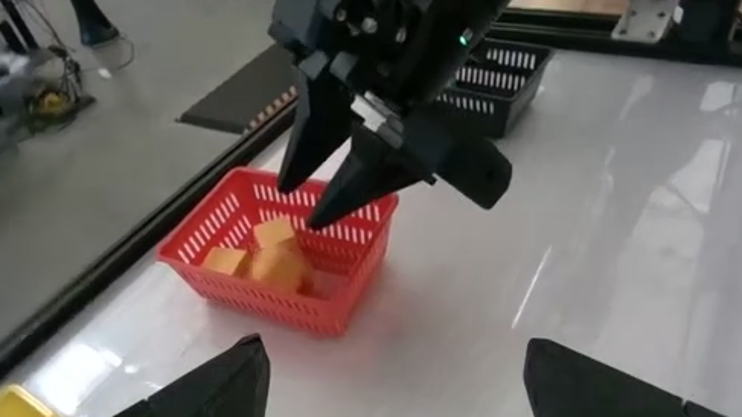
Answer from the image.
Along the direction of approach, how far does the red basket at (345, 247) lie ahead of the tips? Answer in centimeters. Roughly 28.3 cm
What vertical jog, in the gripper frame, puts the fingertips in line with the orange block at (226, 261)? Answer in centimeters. Down: 6.4 cm
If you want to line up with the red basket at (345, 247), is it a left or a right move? Left
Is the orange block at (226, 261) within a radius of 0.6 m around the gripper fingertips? Yes
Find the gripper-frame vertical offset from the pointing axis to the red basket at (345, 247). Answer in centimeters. Down: 6.1 cm
